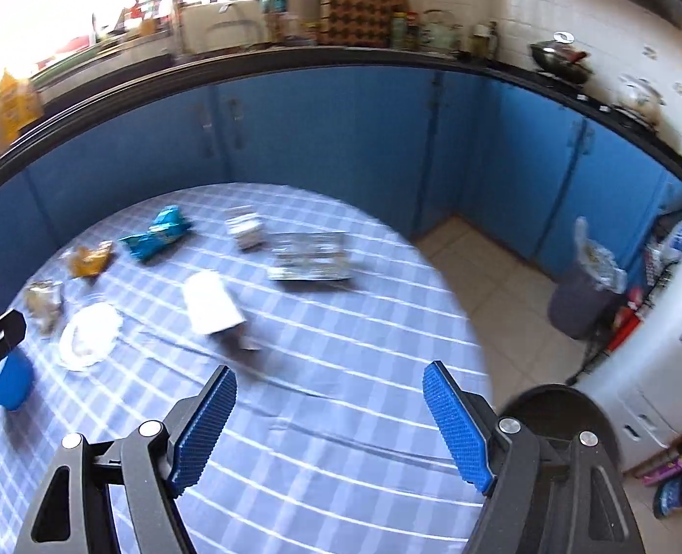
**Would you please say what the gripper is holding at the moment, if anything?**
Nothing; it's open and empty.

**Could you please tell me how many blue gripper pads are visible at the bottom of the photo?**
Two.

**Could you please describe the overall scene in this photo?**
This looks like a kitchen, with a checked cloth covering a rounded table in the foreground and several small packets and other items scattered on it. Blue cabinets run along the back beneath a dark counter, with cookware on the right. A tiled floor and a bin can be seen to the right of the table.

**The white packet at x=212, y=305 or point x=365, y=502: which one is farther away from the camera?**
the white packet at x=212, y=305

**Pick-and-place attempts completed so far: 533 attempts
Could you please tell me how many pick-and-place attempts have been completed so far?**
So far, 533 attempts have been completed.

